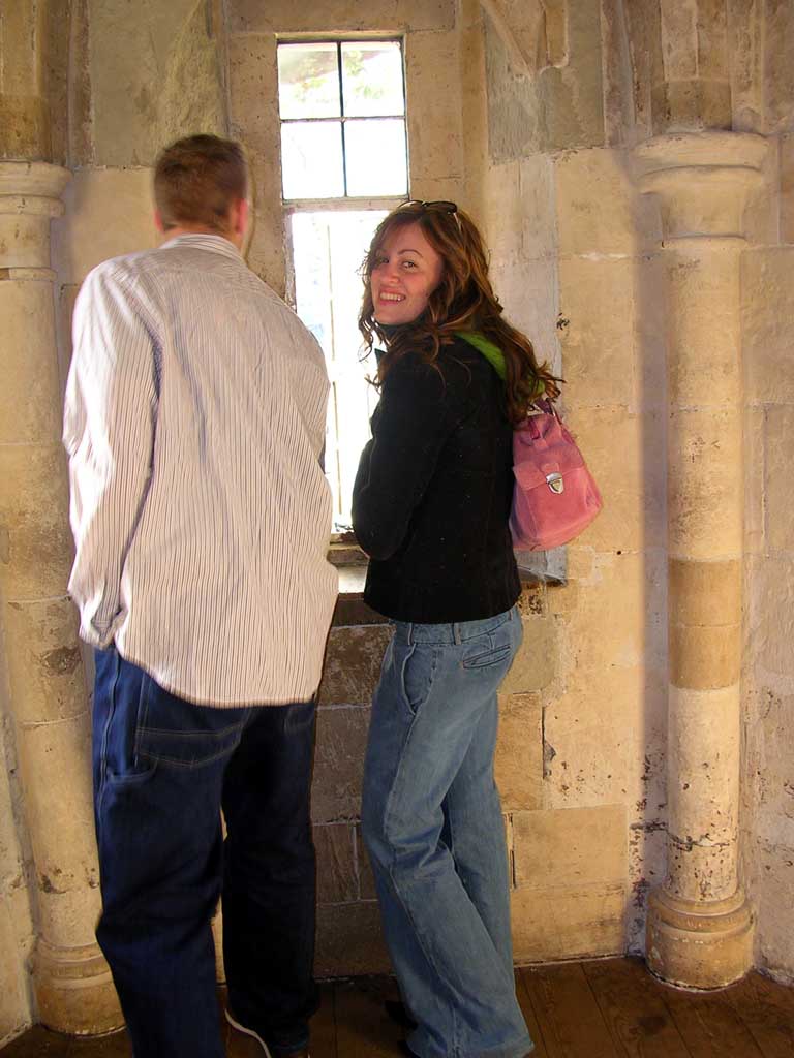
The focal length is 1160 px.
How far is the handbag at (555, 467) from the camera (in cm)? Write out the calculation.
Endpoints: (546, 402), (541, 551)
True size ≈ 29.2 cm
Apparent size = √((546 − 541)² + (551 − 402)²) = 149 px
Distance = focal length × true size / apparent size = 1160 × 29.2 / 149 = 227.3 cm
